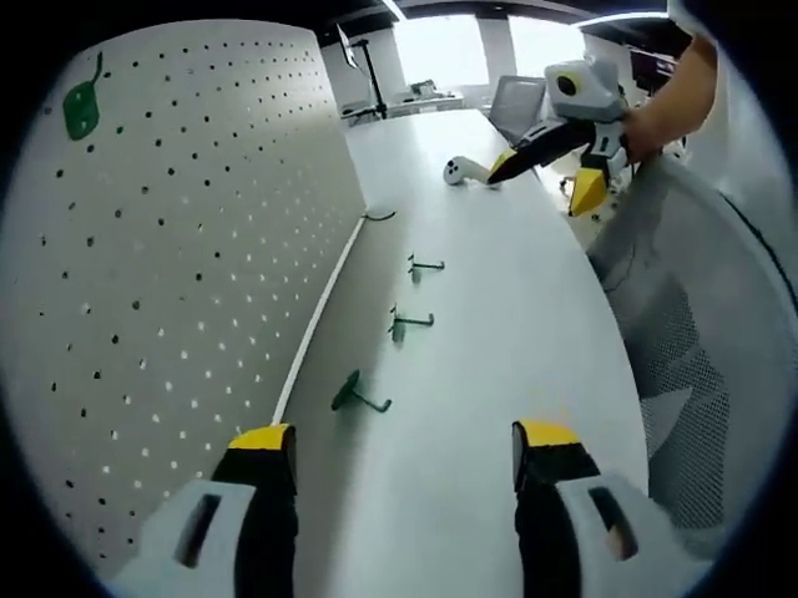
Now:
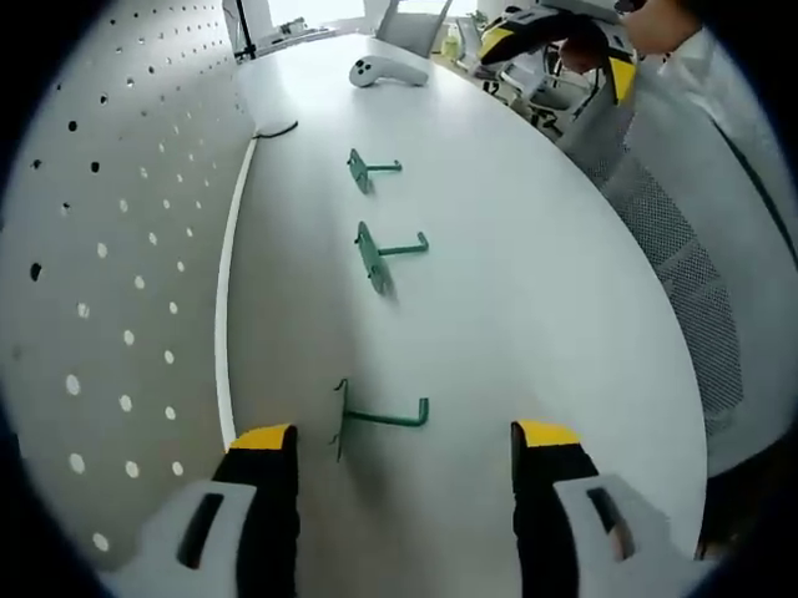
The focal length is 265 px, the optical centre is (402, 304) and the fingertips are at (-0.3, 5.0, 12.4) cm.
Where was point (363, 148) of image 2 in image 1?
[428, 247]
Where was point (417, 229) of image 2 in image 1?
[430, 311]
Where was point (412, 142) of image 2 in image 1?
[468, 245]
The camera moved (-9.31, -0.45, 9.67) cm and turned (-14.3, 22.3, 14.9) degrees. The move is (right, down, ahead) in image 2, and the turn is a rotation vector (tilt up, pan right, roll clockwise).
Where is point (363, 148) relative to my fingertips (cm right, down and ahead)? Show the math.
Same point in image 1: (428, 247)
Lens distortion: too large to triangulate
Depth ≈ 22.0 cm
Right of the camera ≈ -3.7 cm
Down from the camera ≈ -14.9 cm
Offset = (right, down, depth) - fingertips = (-3.7, -14.9, 22.0) - (-0.3, 5.0, 12.4) = (-3.4, -19.9, 9.6) cm
Would closing now pinch that exact spot? no
